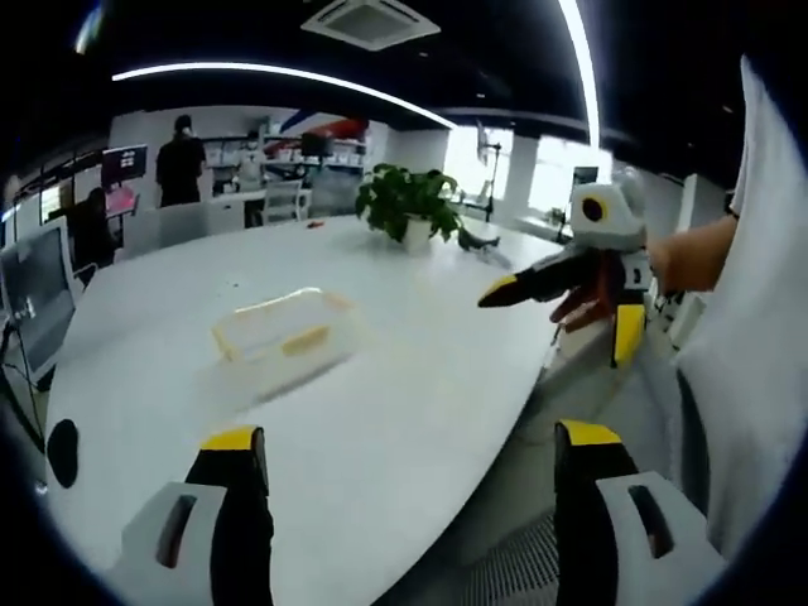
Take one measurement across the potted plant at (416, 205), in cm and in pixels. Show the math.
Real size ≈ 32.5 cm
Edge pixels: (356, 198), (456, 210)
Apparent size = √((456 - 356)² + (210 - 198)²) = 101 px
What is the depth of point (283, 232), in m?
0.959
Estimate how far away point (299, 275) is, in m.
0.602
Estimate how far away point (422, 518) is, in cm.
18.0
